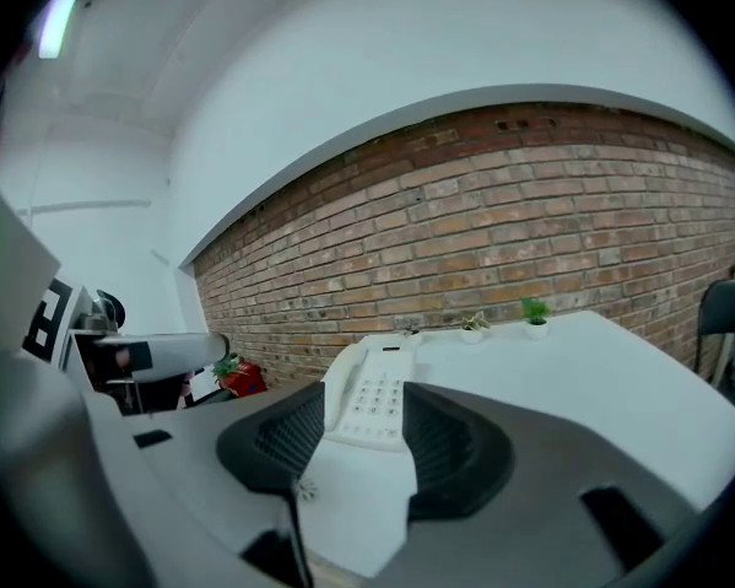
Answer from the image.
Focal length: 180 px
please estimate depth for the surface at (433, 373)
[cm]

38.0 cm.

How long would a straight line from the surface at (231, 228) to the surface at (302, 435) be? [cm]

128.4 cm.

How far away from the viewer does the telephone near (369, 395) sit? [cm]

29.0 cm.

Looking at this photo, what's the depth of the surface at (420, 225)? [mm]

555 mm.

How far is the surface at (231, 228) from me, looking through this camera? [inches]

37.6 in.

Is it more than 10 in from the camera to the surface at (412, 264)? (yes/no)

Yes.

